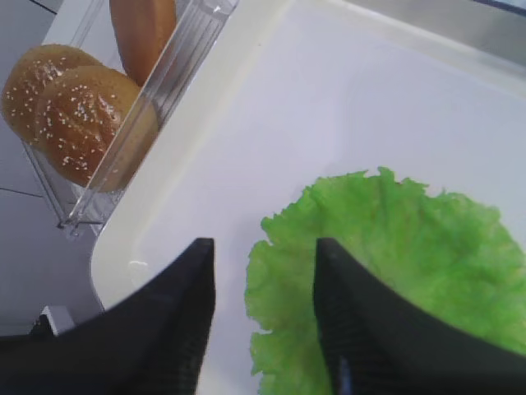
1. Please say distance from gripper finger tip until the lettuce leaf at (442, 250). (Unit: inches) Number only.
3.2
